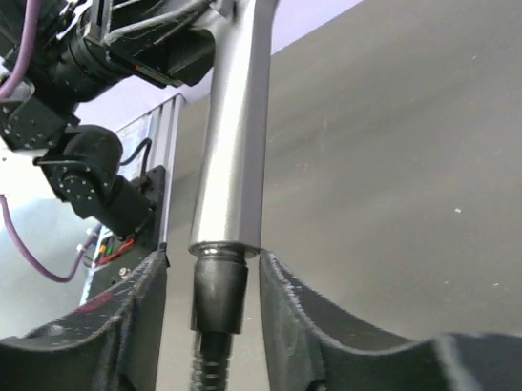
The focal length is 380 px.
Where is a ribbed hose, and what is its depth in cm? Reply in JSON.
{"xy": [206, 387], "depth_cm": 12.9}
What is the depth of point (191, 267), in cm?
40.2
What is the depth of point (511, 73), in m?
0.33
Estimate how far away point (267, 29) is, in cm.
18.3
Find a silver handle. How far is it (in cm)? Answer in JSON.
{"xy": [234, 148], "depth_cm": 16.1}
